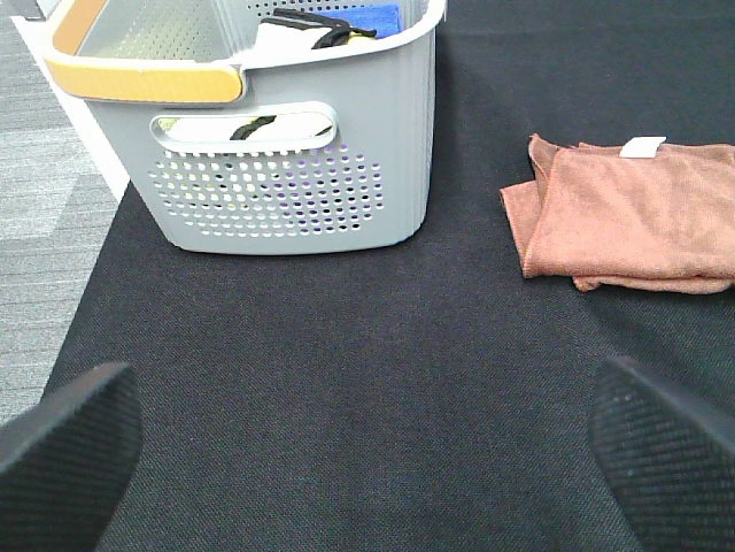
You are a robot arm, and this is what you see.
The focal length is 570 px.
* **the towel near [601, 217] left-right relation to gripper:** Right
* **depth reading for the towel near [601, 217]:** 0.41 meters
